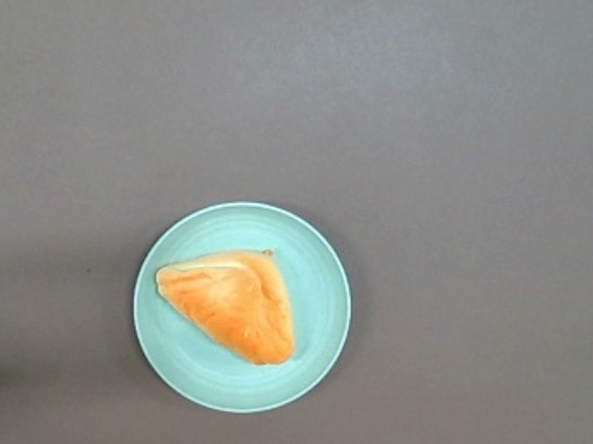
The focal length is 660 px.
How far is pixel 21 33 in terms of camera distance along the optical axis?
584 millimetres

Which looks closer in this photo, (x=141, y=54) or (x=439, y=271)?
(x=141, y=54)

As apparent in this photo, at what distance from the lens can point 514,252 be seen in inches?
25.42

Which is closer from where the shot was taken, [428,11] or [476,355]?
[428,11]

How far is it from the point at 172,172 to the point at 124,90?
8.5 centimetres

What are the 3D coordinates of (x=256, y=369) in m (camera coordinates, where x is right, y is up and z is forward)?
(-0.039, -0.141, 0.626)

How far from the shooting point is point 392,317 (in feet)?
2.11

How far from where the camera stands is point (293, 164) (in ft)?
2.03

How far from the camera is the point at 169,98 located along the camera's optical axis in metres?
0.60

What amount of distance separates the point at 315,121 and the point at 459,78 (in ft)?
0.44

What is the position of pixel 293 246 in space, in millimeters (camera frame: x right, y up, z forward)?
(-4, -24, 619)

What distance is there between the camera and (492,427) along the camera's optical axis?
66.6 cm

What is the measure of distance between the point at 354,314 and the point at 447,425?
5.97 inches

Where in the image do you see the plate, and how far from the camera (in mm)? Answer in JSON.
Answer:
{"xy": [322, 319], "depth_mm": 627}

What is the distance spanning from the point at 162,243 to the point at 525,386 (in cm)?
38.3

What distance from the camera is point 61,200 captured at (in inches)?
23.75

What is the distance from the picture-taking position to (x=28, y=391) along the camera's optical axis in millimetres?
621
